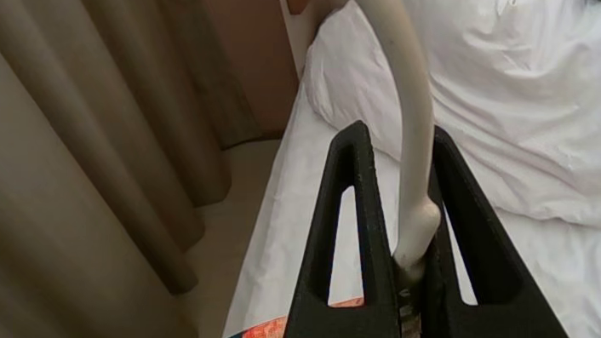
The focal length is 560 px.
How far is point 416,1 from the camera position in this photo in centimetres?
99.6

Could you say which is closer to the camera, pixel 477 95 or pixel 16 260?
pixel 477 95

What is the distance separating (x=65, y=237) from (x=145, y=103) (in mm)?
597

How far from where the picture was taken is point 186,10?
200.4cm

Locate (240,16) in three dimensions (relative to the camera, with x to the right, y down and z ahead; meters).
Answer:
(-0.207, -0.539, 1.986)

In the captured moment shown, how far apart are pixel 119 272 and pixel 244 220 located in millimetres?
608

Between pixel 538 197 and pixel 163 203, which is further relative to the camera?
pixel 163 203

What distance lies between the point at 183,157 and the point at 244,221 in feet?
1.069

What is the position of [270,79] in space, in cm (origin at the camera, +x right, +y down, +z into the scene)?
(-10.9, -33.7, 212.0)

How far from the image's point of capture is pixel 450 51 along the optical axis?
0.945 m

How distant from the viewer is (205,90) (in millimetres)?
2195

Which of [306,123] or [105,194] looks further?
[105,194]

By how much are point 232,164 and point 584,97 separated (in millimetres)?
1635

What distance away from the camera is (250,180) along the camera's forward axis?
7.384 ft

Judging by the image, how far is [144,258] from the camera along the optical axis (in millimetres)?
1705

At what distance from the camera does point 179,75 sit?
6.389 feet

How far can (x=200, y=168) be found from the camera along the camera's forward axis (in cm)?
211.3
